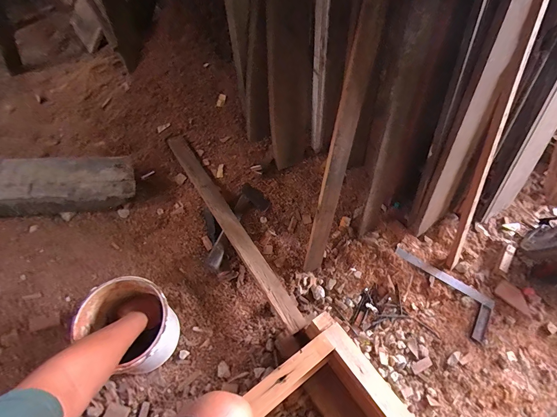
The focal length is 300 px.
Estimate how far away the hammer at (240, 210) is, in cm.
91.0
